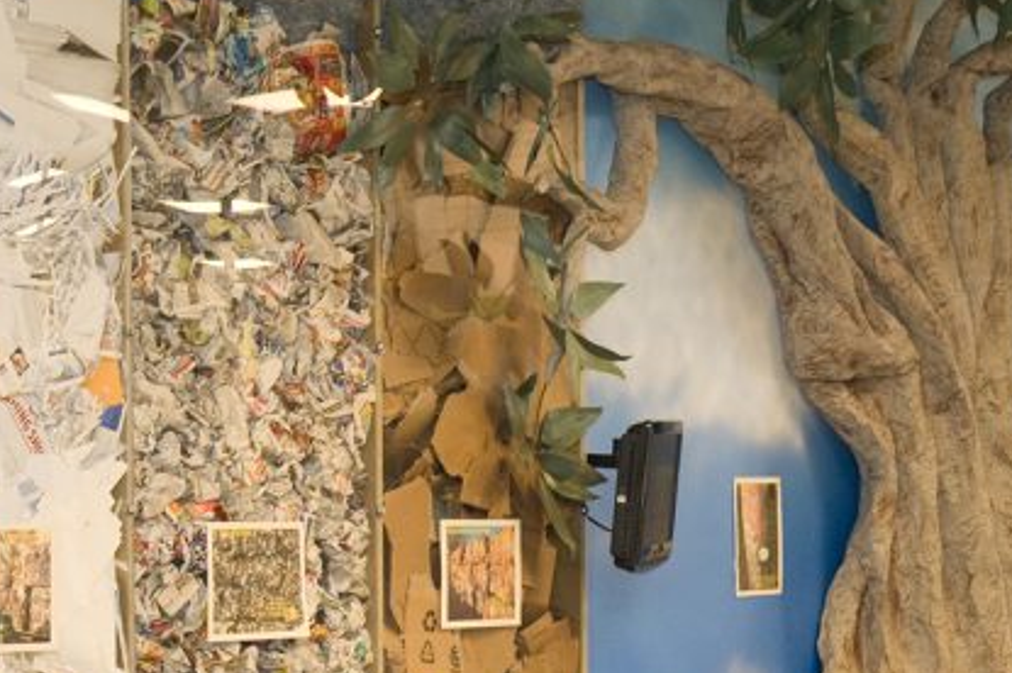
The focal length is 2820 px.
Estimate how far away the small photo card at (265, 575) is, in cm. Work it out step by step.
Endpoints: (257, 521), (257, 643)
True span ≈ 23.3 cm
Span in the image = 643 − 521 = 122 px
Depth = focal length × true span ÷ span in the image = 2820 × 23.3 ÷ 122 = 538.6 cm
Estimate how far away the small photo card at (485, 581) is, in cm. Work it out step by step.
Endpoints: (479, 519), (479, 629)
True span ≈ 23.2 cm
Span in the image = 629 − 519 = 110 px
Depth = focal length × true span ÷ span in the image = 2820 × 23.2 ÷ 110 = 594.8 cm
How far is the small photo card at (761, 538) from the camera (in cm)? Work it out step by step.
Endpoints: (756, 476), (760, 597)
True span ≈ 29.1 cm
Span in the image = √((760 − 756)² + (597 − 476)²) = 121 px
Depth = focal length × true span ÷ span in the image = 2820 × 29.1 ÷ 121 = 678.2 cm
